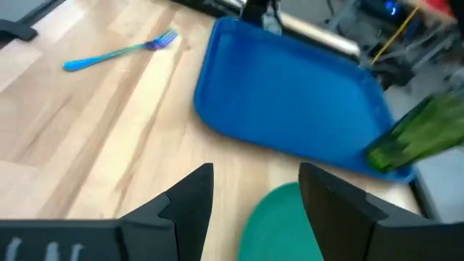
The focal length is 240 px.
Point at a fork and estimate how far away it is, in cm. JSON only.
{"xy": [155, 44], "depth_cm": 42.4}
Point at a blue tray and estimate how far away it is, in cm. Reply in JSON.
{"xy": [286, 97], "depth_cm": 46.6}
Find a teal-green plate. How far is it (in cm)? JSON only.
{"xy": [278, 236], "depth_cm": 29.4}
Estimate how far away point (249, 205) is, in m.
0.310
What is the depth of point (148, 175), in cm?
28.7
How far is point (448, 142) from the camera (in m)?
0.346
